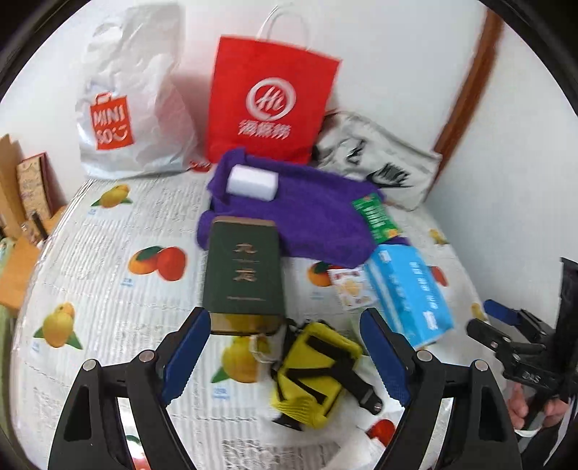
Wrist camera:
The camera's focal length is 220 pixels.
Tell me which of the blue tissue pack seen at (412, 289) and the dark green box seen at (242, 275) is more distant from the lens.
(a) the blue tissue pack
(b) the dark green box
a
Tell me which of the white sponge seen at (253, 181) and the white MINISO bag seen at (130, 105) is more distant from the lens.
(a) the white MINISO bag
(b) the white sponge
b
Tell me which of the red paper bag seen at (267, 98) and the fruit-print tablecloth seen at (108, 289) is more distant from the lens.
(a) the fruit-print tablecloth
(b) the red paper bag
b
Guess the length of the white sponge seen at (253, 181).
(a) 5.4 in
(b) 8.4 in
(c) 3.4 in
c
